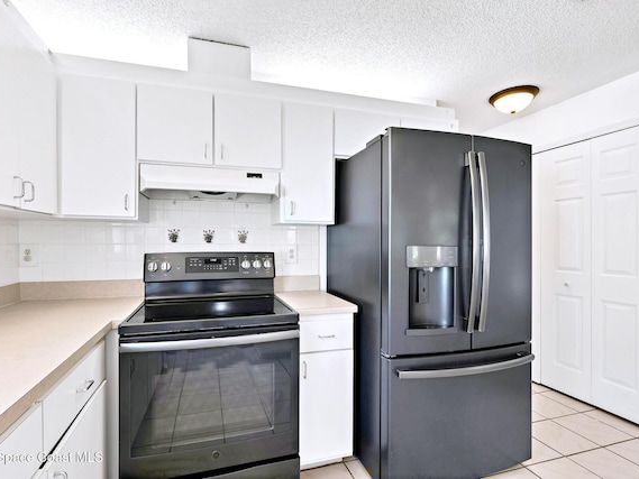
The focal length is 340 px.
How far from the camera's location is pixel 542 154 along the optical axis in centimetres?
311

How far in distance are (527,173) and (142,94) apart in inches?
85.7

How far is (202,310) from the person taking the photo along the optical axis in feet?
5.90

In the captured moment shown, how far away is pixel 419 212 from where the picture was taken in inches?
67.2

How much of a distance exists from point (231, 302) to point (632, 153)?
2.92 m

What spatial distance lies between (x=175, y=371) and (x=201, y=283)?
69cm

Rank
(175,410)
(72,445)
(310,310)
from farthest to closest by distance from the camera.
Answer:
(310,310), (175,410), (72,445)

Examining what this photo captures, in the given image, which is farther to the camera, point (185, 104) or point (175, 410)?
point (185, 104)

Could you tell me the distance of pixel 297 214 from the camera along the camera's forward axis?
217 centimetres

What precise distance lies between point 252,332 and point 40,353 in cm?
82

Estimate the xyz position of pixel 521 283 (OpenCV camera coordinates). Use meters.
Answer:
(1.10, 0.24, 1.89)

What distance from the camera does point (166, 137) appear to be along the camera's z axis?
1.91 meters

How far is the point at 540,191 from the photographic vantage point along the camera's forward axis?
3.13 meters

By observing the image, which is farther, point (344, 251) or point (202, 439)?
point (344, 251)

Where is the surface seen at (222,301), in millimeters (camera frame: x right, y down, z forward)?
(-586, 374, 2052)

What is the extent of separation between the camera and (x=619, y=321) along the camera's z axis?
8.35 ft

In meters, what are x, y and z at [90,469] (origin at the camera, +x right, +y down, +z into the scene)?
(-0.84, 0.85, 1.23)

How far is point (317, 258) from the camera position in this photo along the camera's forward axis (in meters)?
2.54

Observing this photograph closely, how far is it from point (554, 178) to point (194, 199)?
2958mm

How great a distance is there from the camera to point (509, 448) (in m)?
1.88

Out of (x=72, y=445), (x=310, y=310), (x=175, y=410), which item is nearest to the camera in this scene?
(x=72, y=445)

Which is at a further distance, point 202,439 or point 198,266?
point 198,266

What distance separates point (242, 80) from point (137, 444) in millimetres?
1987
